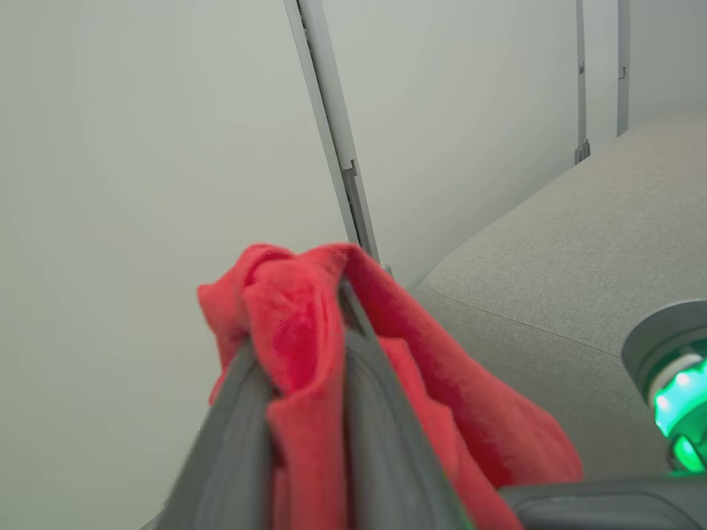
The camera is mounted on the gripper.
whats closer to the camera the spot at 529,36 or the spot at 608,93
Return JSON.
Answer: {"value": "spot at 529,36"}
Check the photo: how much farther is the spot at 94,455 than the spot at 656,389, in centimetres? Round it. Return JSON.
Answer: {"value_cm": 42}
camera to the spot at 680,252 longer than camera to the spot at 696,95? Return JSON.
Answer: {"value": false}
From this vantage point, how far off is the spot at 144,83, in centimetres? Round it. Return JSON.
Answer: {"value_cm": 49}
